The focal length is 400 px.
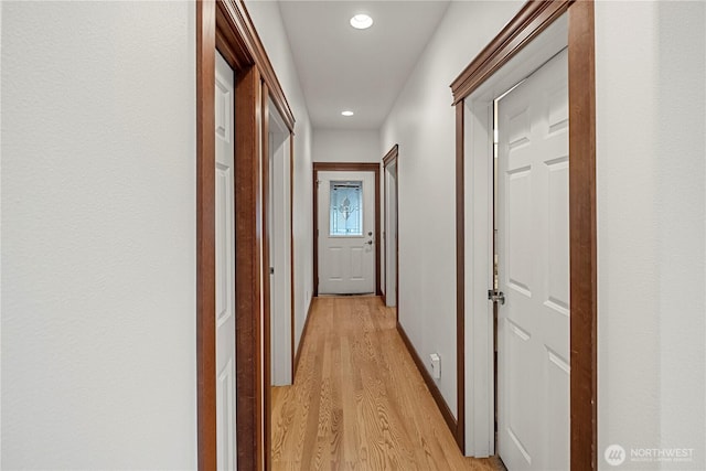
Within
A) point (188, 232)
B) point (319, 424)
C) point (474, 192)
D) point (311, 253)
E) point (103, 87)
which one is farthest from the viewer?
point (311, 253)

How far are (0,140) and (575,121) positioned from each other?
1267 mm

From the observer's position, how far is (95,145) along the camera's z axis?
0.56 m

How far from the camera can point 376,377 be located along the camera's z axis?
3127 millimetres

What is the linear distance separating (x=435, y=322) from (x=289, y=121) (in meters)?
1.74

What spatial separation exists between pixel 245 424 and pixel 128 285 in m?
1.22

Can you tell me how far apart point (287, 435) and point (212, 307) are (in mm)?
1584

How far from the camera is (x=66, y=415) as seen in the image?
505 millimetres

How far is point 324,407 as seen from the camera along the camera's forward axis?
8.66 ft

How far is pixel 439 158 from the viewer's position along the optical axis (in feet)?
8.46

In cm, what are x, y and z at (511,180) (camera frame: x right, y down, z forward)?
(74, -26, 187)

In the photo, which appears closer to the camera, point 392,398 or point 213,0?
point 213,0

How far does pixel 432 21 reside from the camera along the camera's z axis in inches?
101

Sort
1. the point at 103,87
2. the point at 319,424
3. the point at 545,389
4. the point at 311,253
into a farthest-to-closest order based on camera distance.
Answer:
1. the point at 311,253
2. the point at 319,424
3. the point at 545,389
4. the point at 103,87

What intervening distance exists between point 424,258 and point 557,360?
1.62m

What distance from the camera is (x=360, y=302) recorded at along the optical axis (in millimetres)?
5781

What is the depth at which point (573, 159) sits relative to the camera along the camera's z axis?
1.17 metres

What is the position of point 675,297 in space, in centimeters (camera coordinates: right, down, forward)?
(71, 14, 89)

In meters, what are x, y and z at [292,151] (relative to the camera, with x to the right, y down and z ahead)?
(-0.47, -0.66, 3.18)

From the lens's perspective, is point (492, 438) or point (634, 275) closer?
point (634, 275)

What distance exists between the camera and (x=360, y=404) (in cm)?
268

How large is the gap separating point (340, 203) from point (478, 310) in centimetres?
443

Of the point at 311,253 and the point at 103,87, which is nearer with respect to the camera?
the point at 103,87
